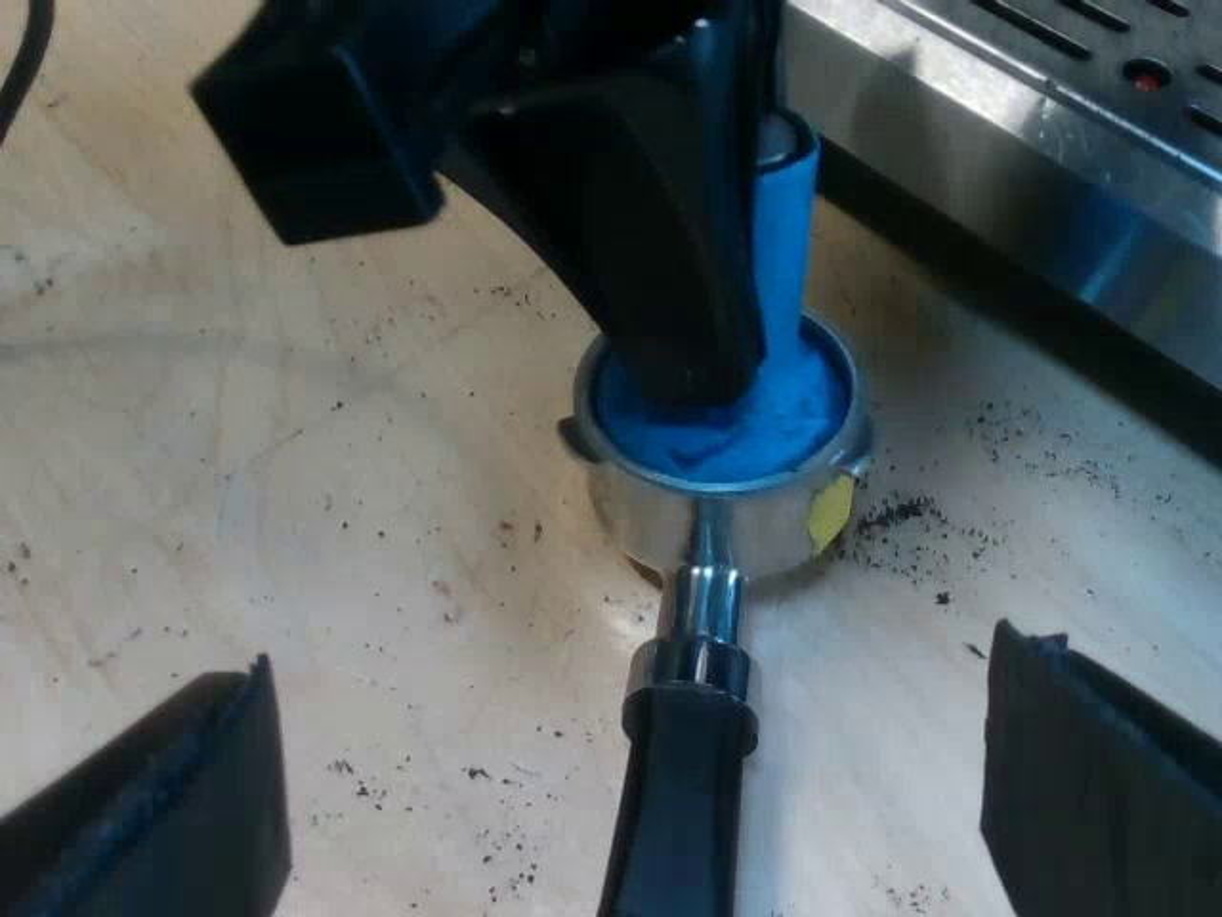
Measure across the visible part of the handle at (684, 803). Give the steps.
True size ~ 2.0 cm
Edge pixels: (622, 796), (737, 810)
Size in pixels = sqrt((737 - 622)**2 + (810 - 796)**2) = 116 px
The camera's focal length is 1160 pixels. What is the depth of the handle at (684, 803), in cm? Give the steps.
Depth = focal length * true size / size in pixels = 1160 * 2.0 / 116 = 20.0 cm
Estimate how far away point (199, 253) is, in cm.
31.6
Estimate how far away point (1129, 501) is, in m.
0.266
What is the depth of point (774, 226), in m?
0.200
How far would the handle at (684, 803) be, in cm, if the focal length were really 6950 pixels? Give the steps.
Depth = focal length * true size / size in pixels = 6950 * 2.0 / 116 = 119.8 cm
